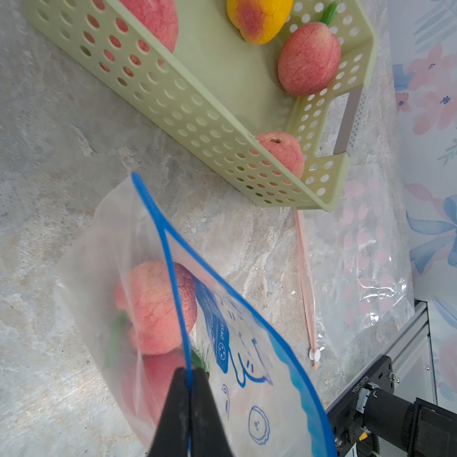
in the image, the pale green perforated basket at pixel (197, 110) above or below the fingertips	Above.
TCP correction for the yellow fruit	Right: 2.6 in / up: 5.9 in.
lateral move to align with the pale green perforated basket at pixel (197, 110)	Right: 0.2 in.
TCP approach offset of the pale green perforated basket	5.6 in.
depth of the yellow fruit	9.9 in.
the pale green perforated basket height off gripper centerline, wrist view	Up: 3.1 in.
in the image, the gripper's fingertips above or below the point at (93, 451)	Above.
